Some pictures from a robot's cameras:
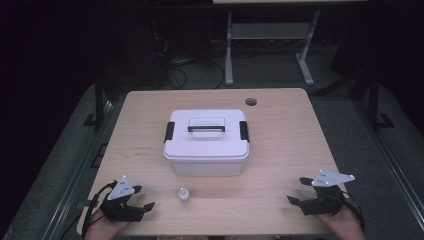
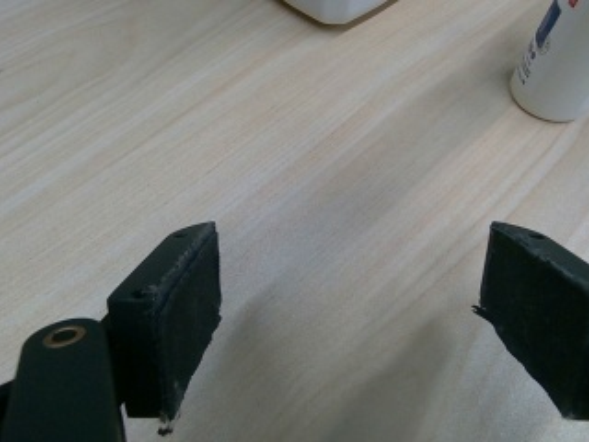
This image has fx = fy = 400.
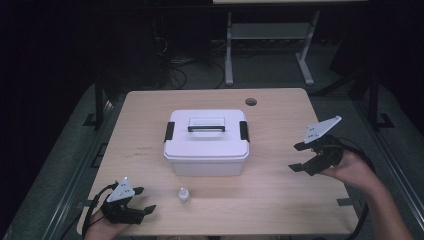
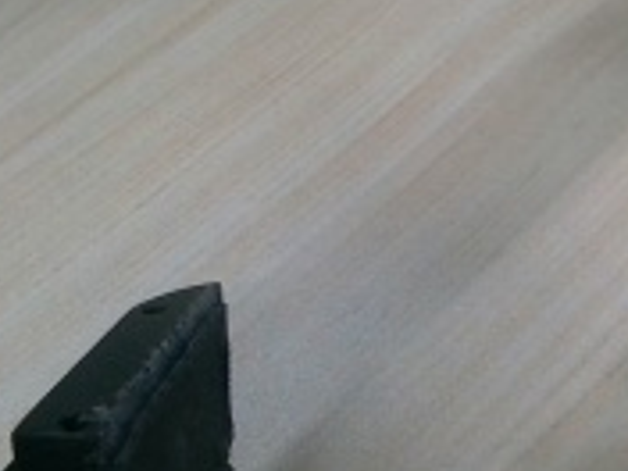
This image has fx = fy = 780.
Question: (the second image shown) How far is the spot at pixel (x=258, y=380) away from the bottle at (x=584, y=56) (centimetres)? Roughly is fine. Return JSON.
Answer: {"result_cm": 14}

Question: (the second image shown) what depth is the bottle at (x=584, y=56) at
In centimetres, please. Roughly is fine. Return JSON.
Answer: {"result_cm": 12}

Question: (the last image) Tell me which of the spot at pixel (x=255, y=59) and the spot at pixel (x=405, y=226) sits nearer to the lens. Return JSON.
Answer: {"result": "spot at pixel (x=405, y=226)"}

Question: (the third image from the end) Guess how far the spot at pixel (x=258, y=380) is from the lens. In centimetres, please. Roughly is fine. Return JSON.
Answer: {"result_cm": 11}

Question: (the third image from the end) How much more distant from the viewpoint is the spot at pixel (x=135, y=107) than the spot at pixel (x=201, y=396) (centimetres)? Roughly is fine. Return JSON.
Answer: {"result_cm": 5}

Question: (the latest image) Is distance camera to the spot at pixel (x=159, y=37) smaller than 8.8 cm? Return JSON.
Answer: {"result": false}

